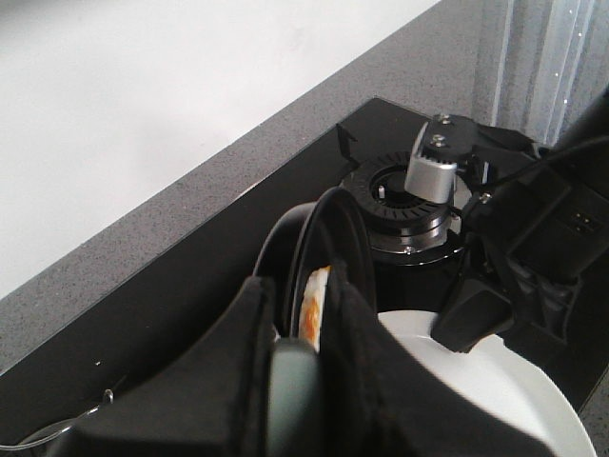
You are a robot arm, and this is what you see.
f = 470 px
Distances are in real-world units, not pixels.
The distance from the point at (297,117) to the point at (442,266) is 0.336 m.
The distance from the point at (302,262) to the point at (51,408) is 0.376 m.
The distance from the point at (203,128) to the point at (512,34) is 0.499 m.
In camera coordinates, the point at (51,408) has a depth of 0.431 m.
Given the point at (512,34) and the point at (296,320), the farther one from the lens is the point at (512,34).
